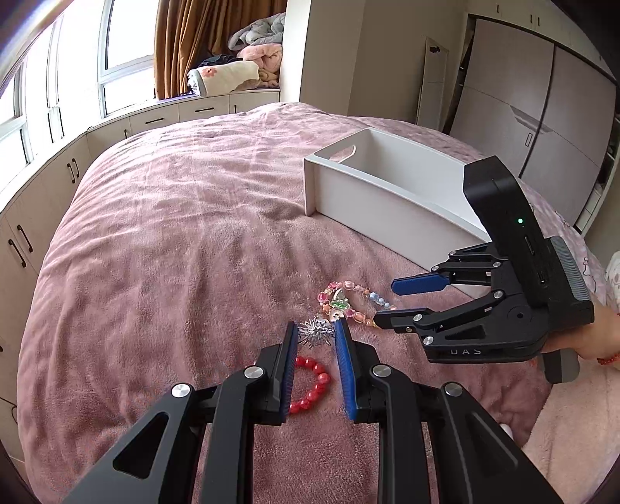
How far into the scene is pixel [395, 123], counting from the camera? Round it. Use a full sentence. The estimated depth of pixel [395, 123] from the camera is 0.98 m.
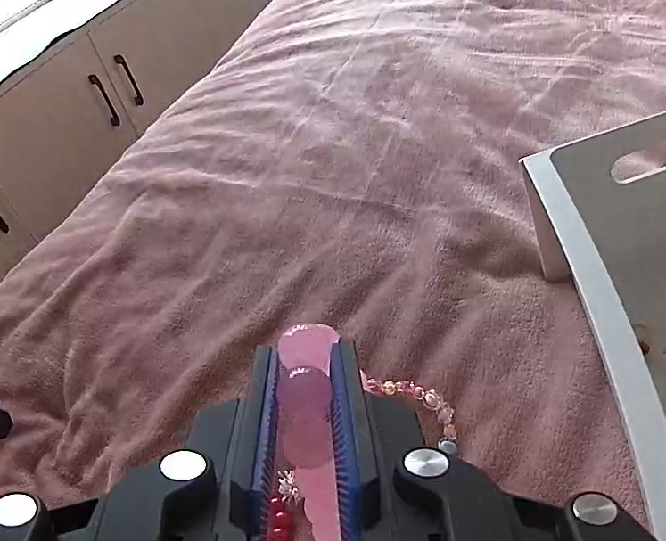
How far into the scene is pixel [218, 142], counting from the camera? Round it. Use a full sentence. The estimated depth of pixel [218, 142] from the camera is 0.55 m.
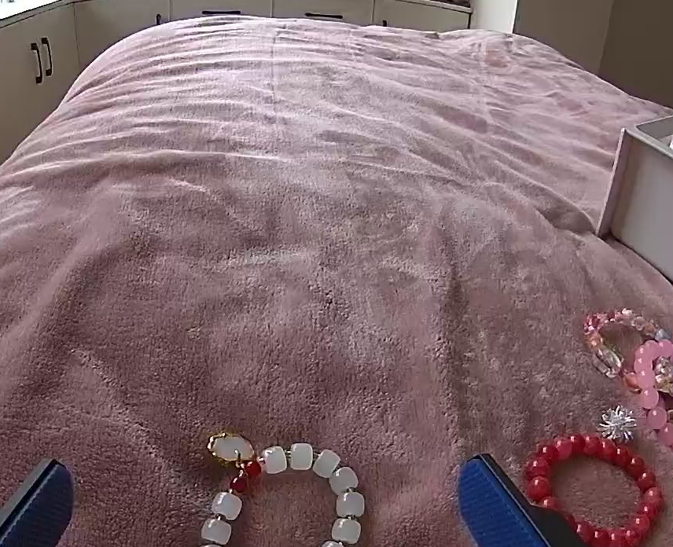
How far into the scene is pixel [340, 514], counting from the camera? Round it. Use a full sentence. The estimated depth of pixel [340, 514] from the camera is 0.16 m.
